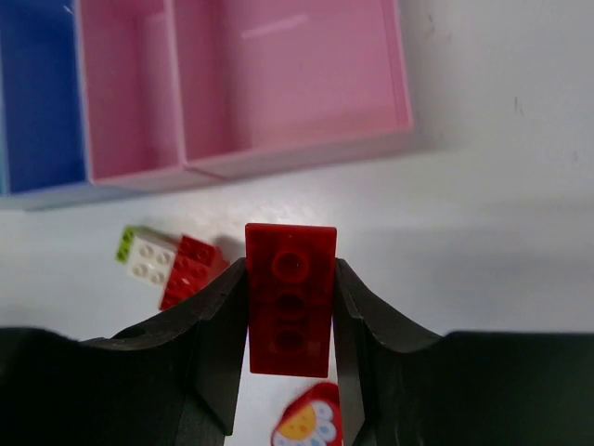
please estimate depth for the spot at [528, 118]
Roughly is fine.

Approximately 26 centimetres.

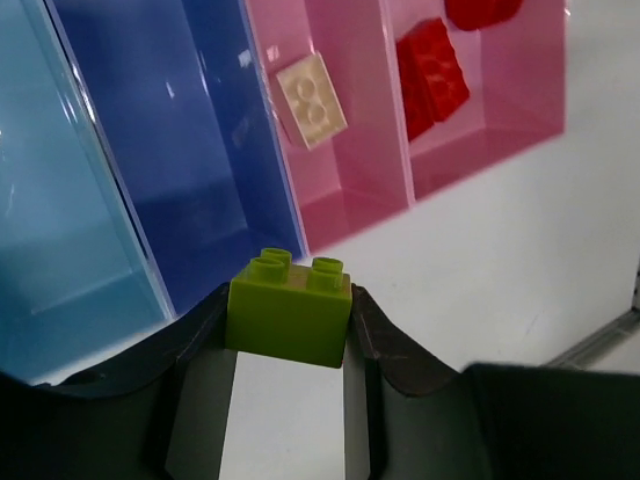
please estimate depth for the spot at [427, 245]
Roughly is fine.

Approximately 39 centimetres.

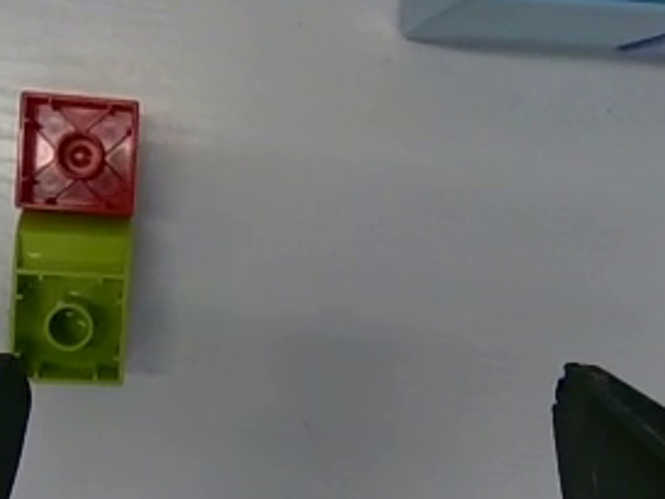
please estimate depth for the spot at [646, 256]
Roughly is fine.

Approximately 33 centimetres.

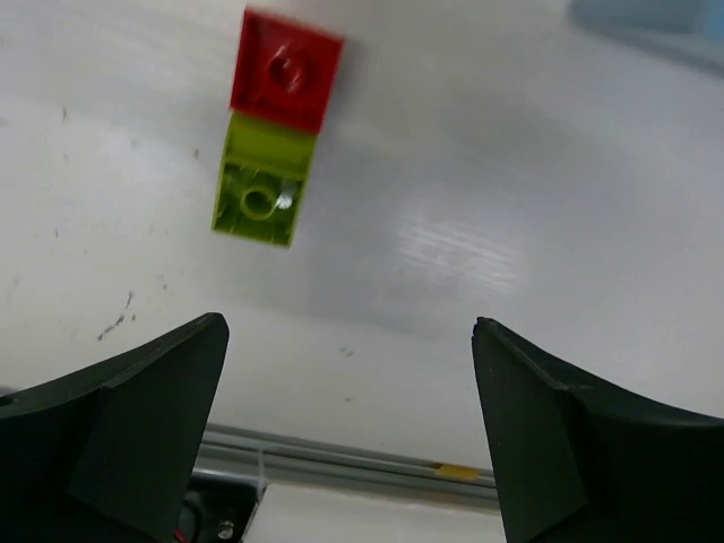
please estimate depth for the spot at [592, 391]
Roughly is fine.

Approximately 8 centimetres.

